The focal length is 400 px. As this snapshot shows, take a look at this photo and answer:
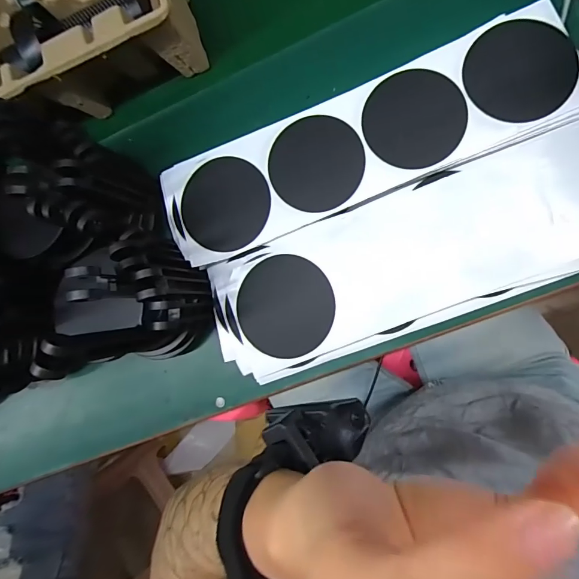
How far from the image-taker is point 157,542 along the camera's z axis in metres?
0.316

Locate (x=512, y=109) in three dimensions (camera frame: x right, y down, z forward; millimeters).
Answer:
(199, -160, 321)

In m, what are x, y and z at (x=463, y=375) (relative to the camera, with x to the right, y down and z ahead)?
(0.233, 0.112, 0.525)

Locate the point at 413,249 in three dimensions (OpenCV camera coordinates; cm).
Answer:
(11.9, -3.8, 36.8)

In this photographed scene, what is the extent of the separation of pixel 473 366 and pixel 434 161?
297 millimetres

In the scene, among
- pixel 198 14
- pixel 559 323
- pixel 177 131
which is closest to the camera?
pixel 177 131

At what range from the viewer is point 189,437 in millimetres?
1246

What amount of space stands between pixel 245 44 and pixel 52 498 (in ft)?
2.717

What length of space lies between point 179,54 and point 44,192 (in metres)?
0.213

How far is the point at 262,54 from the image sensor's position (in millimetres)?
590

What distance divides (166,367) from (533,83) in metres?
0.463

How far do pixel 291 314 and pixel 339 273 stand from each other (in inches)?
2.32

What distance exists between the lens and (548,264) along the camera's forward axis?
326 millimetres

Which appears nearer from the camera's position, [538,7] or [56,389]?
[538,7]

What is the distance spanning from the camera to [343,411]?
0.768 feet

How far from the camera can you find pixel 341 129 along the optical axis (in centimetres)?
36.5

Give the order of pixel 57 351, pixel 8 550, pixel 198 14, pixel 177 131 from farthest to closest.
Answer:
pixel 8 550
pixel 198 14
pixel 177 131
pixel 57 351

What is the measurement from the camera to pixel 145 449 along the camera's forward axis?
1.150 metres

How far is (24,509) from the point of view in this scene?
743mm

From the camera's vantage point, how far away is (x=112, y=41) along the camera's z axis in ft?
1.209

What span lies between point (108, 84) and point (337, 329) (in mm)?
391

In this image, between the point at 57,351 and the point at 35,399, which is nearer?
the point at 57,351
